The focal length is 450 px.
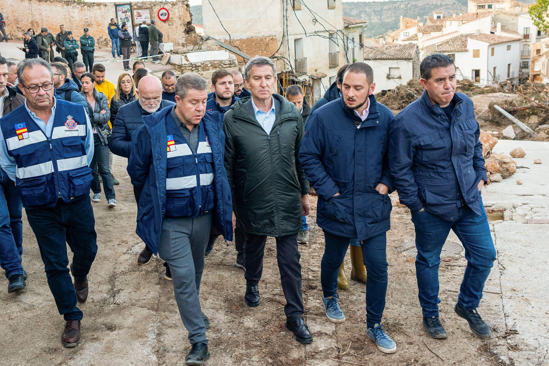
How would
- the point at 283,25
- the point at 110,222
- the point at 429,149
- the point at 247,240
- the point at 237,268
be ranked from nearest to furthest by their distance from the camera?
the point at 429,149 < the point at 247,240 < the point at 237,268 < the point at 110,222 < the point at 283,25

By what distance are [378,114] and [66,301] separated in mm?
2670

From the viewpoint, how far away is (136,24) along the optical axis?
22328mm

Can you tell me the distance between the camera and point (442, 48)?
159ft

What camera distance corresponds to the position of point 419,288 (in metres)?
3.49

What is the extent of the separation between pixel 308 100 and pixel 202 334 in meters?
20.3

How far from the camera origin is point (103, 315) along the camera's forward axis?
3.76 meters

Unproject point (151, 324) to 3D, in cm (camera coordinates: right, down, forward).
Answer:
(-98, 113, 361)

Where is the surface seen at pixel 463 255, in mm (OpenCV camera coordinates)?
(2006, 773, 4812)

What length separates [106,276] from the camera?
4461 millimetres

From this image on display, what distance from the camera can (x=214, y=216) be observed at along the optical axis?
3.38 m

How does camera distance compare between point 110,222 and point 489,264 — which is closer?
point 489,264

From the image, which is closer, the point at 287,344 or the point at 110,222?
the point at 287,344

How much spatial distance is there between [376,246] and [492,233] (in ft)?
8.80

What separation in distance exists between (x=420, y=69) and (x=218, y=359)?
252 centimetres

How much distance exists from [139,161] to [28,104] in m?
0.95

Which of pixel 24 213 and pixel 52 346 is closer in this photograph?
pixel 52 346

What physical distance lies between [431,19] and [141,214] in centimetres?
6671

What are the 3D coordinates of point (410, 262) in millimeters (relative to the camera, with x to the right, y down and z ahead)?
(1435, 833, 4773)

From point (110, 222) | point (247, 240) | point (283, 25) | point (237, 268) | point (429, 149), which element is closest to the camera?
point (429, 149)

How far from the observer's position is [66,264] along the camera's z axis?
3.40 meters

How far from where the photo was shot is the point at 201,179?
317 cm

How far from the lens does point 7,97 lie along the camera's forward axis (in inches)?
165
